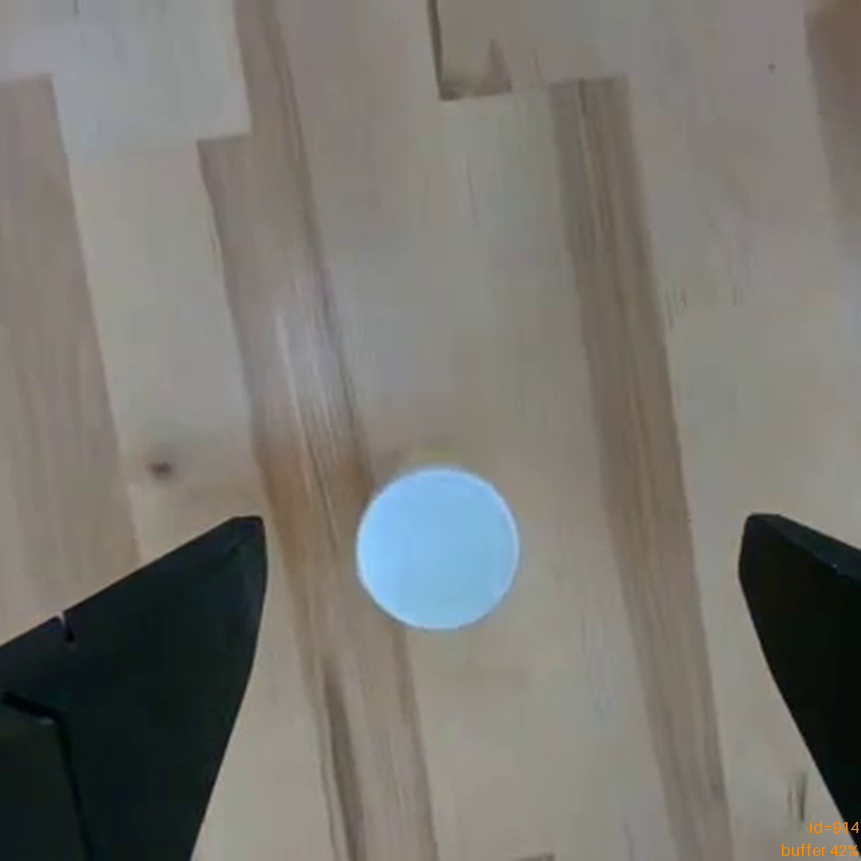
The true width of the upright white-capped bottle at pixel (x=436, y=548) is 2.6 centimetres.
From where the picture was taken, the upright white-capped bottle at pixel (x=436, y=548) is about 12.4 centimetres away.
